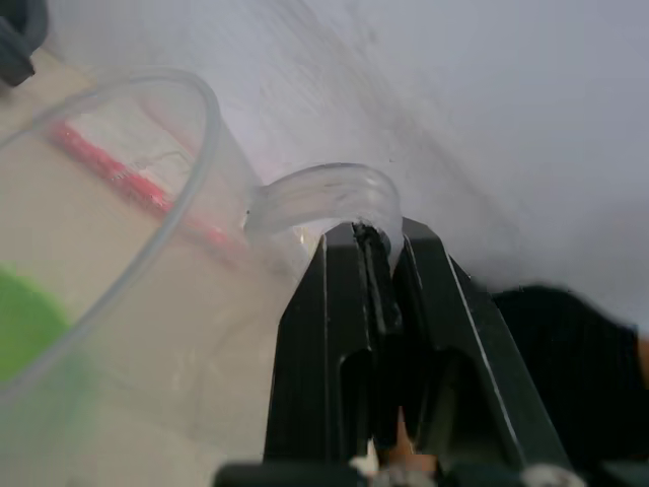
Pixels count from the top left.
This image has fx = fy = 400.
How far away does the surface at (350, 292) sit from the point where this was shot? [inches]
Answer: 2.5
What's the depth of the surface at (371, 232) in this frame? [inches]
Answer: 3.1
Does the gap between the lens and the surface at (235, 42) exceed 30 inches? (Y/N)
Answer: N.
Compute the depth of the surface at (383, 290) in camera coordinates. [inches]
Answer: 2.6
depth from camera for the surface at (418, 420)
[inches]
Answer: 2.5
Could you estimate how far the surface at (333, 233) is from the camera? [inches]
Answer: 3.0
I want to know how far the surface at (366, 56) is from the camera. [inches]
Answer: 19.0
